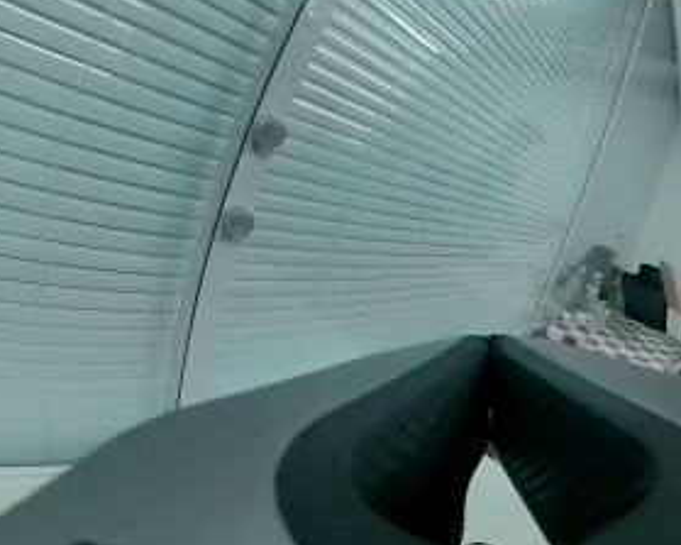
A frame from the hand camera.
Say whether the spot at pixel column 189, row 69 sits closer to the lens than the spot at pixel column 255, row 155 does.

Yes.

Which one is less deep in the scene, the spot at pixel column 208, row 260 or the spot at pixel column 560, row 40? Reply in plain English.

Between the spot at pixel column 208, row 260 and the spot at pixel column 560, row 40, the lens is nearest to the spot at pixel column 208, row 260.

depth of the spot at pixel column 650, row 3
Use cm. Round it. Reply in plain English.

Relative to the camera, the spot at pixel column 650, row 3 sits at a depth of 88cm.

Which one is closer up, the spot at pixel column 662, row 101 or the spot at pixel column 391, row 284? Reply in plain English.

Out of the spot at pixel column 662, row 101 and the spot at pixel column 391, row 284, closest to the camera is the spot at pixel column 391, row 284.

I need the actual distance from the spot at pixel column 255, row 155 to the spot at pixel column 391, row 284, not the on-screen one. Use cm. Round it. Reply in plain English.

A straight line from the spot at pixel column 255, row 155 to the spot at pixel column 391, row 284 would be 38cm long.

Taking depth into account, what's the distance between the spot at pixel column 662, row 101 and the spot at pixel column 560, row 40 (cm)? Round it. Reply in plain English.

The spot at pixel column 662, row 101 and the spot at pixel column 560, row 40 are 188cm apart.

